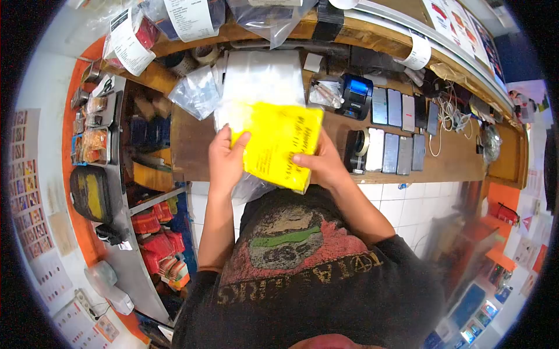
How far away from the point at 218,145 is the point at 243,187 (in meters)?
0.174

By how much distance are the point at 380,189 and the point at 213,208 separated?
152.6 cm

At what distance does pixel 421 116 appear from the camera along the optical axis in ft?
2.014

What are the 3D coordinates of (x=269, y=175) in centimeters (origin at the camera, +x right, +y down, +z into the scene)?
(-2.6, 1.0, 32.5)

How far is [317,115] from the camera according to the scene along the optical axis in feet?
0.933

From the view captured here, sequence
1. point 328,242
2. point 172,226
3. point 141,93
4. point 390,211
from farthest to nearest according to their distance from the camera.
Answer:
point 390,211, point 172,226, point 141,93, point 328,242

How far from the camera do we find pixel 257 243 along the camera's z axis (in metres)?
0.287

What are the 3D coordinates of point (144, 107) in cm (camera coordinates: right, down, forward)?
(-107.7, -48.4, 100.6)

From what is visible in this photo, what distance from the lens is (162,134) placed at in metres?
1.168

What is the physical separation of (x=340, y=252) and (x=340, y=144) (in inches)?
18.66

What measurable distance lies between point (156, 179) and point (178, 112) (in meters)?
0.878

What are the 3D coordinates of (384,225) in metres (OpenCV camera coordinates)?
(0.232, 0.129, 0.352)

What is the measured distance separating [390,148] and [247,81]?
60.8 centimetres

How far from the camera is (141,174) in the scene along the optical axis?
1.111 metres

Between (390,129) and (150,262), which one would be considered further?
(150,262)

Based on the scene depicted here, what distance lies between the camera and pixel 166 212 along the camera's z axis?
1305mm

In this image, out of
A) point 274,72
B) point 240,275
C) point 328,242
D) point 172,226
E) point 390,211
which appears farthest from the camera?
point 390,211

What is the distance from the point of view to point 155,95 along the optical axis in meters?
1.026

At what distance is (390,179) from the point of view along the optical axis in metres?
0.658

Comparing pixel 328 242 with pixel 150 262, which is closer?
pixel 328 242

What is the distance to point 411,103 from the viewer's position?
0.607m

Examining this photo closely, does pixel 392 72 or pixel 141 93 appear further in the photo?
pixel 141 93

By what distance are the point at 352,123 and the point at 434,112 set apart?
1.567 ft
